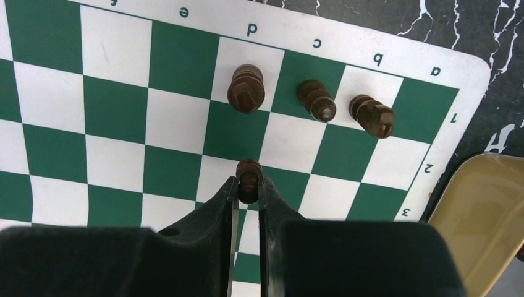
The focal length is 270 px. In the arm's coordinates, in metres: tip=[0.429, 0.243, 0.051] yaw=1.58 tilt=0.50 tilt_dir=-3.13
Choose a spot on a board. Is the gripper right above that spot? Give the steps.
Board: pixel (128, 139)
Going straight down, the gripper lands at: (249, 160)
Gap right in the picture ≈ -0.077 m
Gap up in the picture ≈ 0.016 m
Picture right, in the arm's axes = (cos(yaw), sin(yaw)) = (cos(1.58), sin(1.58)) = (-0.009, 1.000)
Picture up, in the arm's axes = (-sin(yaw), cos(yaw)) = (-1.000, -0.009)
Move = gap right · picture right + gap up · picture up = -0.077 · (-0.009, 1.000) + 0.016 · (-1.000, -0.009) = (-0.015, -0.077) m
Goal = tip + move = (0.429, 0.243) + (-0.015, -0.077) = (0.414, 0.166) m
Distance to move = √((-0.015)² + (-0.077)²) = 0.078 m
Lined up (within 0.02 m)? 0.078 ≥ 0.02, so no
